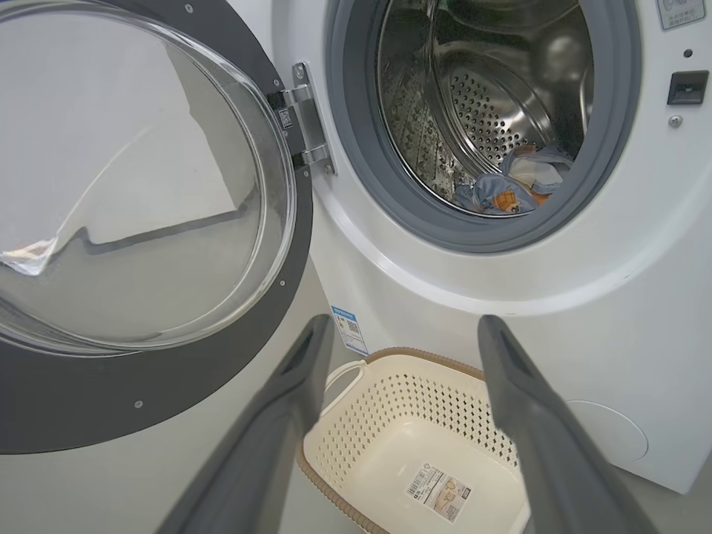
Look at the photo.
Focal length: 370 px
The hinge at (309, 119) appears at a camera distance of 46.0cm.
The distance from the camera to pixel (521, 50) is 54.6cm.
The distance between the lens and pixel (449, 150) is 67.0cm.
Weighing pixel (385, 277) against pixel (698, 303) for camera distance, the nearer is pixel (698, 303).
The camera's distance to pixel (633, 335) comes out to 31.1cm.
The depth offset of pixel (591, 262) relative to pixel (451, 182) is -33.7cm.
